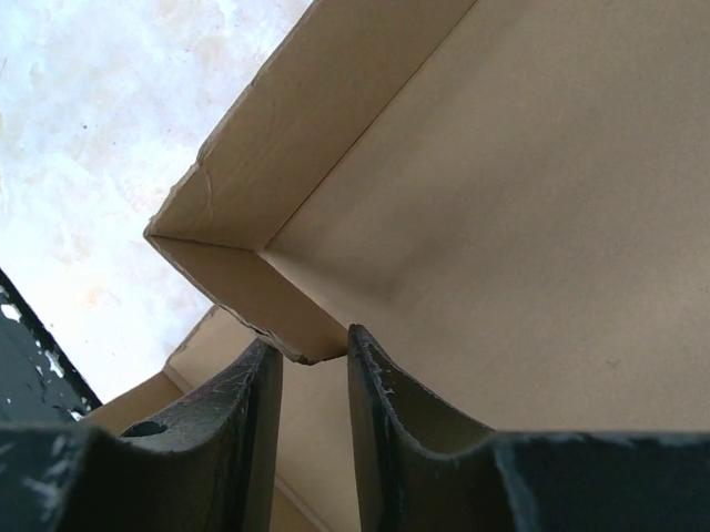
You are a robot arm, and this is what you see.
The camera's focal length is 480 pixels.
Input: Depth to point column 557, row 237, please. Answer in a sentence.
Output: Along the camera's viewing axis, point column 557, row 237 is 16.9 cm out.
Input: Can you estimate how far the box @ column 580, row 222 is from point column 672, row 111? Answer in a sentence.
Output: The distance from point column 672, row 111 to the box @ column 580, row 222 is 4.4 cm.
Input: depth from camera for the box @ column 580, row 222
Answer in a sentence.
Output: The estimated depth of the box @ column 580, row 222 from the camera is 16.7 cm.
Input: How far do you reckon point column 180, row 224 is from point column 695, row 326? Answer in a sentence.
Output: The vector from point column 180, row 224 to point column 695, row 326 has a length of 16.9 cm.
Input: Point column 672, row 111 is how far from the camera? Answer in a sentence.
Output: Relative to the camera, point column 672, row 111 sits at a depth of 15.9 cm.
